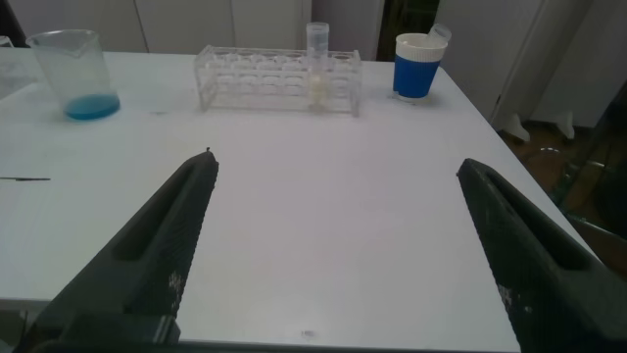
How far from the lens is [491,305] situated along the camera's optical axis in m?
0.256

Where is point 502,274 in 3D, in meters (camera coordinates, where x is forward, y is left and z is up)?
(0.090, -0.054, -0.027)

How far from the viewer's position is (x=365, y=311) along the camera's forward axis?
0.820 ft

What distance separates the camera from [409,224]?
12.60 inches

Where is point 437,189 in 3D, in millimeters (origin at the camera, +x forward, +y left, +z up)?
(360, -143, -11)

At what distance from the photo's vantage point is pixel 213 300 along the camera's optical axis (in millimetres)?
253

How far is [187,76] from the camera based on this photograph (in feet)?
1.889

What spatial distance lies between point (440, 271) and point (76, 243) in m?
0.329

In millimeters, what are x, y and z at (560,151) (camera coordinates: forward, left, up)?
(1628, -1292, 147)

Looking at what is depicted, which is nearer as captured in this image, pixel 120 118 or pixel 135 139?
pixel 135 139

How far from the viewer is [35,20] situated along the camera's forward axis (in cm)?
116.1

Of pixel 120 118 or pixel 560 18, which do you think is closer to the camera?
pixel 120 118

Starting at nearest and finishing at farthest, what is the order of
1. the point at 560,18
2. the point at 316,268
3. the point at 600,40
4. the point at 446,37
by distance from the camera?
the point at 316,268 < the point at 446,37 < the point at 560,18 < the point at 600,40

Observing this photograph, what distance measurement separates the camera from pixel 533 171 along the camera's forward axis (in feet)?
4.913

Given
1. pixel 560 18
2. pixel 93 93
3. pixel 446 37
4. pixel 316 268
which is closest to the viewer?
pixel 316 268

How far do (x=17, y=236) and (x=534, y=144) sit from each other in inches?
80.92

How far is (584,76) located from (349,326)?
2.098 m

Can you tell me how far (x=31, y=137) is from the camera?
41.5 centimetres

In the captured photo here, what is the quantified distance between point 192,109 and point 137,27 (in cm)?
114.3

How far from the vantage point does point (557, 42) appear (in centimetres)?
152.2

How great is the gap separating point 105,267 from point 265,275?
0.691ft

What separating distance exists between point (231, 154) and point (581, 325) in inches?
14.80

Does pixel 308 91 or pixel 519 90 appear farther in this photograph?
pixel 519 90
